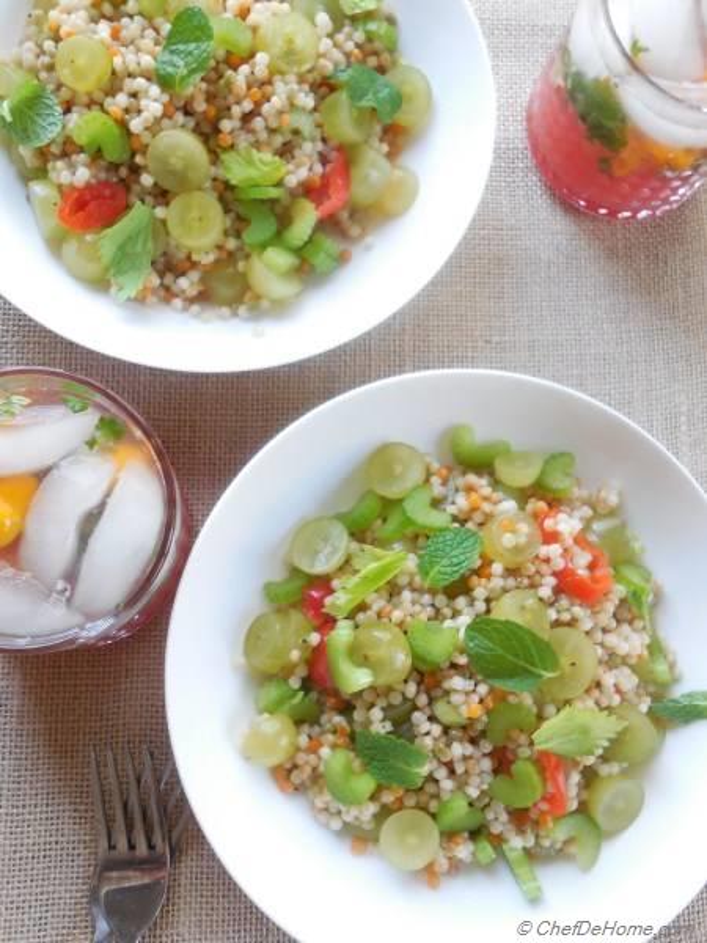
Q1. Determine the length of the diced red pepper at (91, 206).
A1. 24 mm

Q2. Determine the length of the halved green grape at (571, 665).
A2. 24 mm

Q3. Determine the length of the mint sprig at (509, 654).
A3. 32 mm

